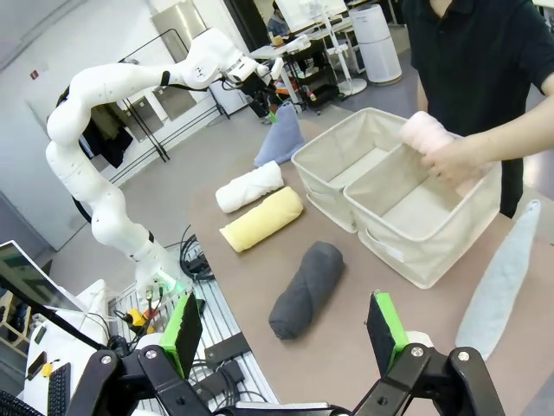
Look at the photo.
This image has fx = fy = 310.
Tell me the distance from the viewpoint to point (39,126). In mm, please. around 3062 mm
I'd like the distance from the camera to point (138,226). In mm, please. around 952 mm
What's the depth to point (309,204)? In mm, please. around 854 mm
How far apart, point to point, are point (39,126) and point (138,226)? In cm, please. around 351.6 cm
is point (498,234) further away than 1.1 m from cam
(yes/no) no
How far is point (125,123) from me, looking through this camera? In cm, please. around 374.4 cm
